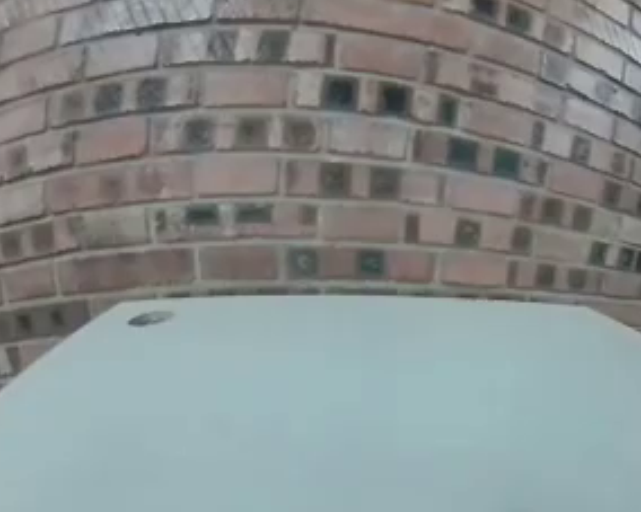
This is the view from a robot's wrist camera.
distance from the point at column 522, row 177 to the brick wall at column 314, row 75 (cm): 34.3
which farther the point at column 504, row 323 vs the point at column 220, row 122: point at column 220, row 122
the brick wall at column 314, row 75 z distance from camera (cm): 50.0
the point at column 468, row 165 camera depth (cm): 50.9
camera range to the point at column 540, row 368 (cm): 26.9
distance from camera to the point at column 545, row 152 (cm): 50.0
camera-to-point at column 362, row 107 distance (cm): 50.4
